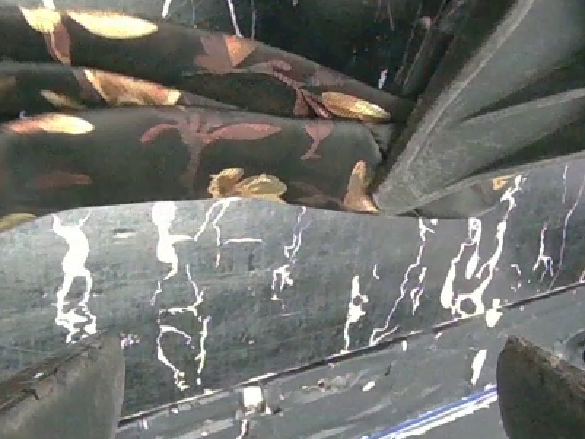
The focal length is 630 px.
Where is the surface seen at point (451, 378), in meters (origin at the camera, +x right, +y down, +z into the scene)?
(0.098, 0.098, 0.379)

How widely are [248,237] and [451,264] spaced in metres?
0.128

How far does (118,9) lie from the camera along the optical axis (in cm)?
19.4

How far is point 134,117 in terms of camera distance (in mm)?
162

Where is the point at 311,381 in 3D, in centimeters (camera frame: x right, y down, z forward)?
(1.0, 8.1, 31.1)

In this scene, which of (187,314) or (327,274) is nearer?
(187,314)

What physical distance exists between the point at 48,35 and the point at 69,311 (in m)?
0.100

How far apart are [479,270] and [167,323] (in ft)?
0.596

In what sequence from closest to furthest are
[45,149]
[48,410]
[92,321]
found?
[48,410] → [45,149] → [92,321]

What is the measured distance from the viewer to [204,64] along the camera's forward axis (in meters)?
0.179

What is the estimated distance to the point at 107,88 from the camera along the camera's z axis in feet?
0.560

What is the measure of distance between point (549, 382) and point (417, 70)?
0.096m

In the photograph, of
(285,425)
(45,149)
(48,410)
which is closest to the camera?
(48,410)

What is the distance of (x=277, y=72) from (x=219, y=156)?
0.030 metres

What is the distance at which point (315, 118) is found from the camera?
17.7 centimetres

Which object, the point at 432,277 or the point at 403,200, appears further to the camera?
the point at 432,277

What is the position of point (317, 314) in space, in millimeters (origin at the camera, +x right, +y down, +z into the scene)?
(12, 45, 293)

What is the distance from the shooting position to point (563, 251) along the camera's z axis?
38.7 centimetres

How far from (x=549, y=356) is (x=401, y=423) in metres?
0.267

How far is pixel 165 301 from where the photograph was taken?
24.7 cm

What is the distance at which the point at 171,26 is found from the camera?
179 mm

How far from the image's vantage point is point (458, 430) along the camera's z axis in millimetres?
402

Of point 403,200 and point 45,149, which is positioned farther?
point 403,200
